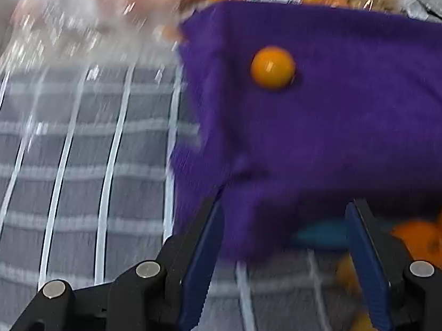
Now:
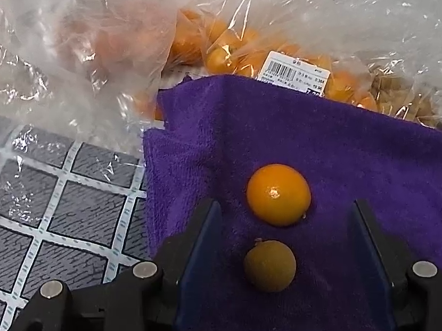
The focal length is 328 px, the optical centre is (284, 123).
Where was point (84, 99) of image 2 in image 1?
[128, 38]
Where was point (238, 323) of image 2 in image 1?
[257, 147]
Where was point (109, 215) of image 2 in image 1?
[164, 104]
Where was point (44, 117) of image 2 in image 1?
[103, 57]
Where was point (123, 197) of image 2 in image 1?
[171, 91]
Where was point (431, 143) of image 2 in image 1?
[391, 25]
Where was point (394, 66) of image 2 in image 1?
out of view
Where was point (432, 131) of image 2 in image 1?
[394, 17]
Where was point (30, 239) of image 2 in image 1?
[113, 131]
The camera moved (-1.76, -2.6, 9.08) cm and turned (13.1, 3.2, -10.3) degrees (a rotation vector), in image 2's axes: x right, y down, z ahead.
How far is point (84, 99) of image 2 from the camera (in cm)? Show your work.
Same point in image 1: (128, 38)
Lens distortion: too large to triangulate
Depth by eye: about 17.6 cm
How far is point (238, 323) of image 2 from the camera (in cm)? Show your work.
Same point in image 1: (257, 147)
Lens distortion: too large to triangulate
Depth by eye: about 12.4 cm
